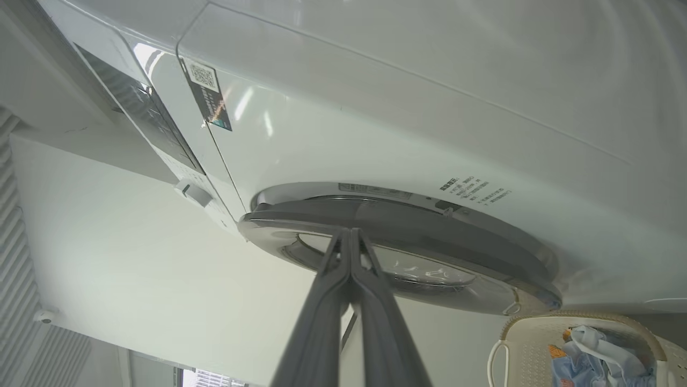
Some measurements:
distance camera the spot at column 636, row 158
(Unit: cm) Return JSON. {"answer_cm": 14.8}
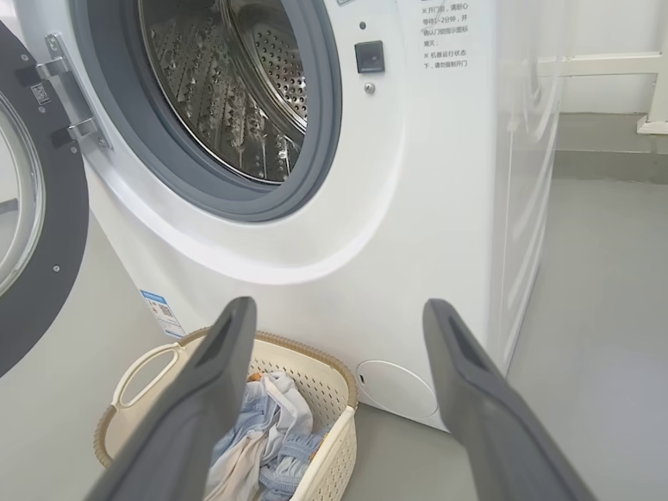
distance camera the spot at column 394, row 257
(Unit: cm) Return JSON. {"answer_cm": 40.5}
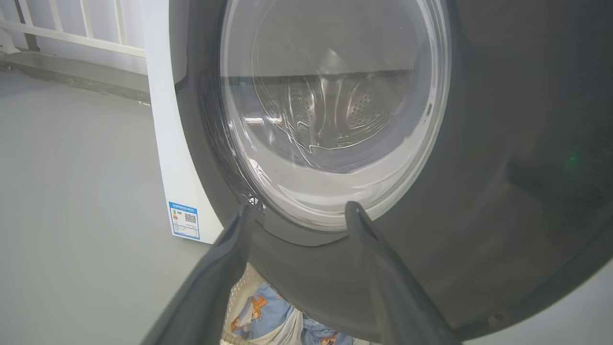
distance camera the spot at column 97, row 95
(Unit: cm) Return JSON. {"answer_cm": 120.7}
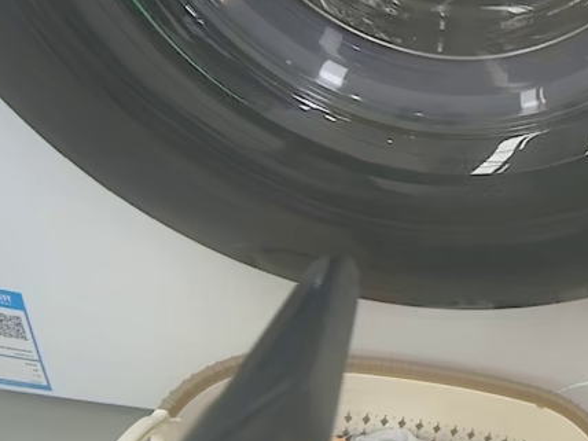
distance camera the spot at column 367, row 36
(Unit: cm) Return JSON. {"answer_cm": 37.2}
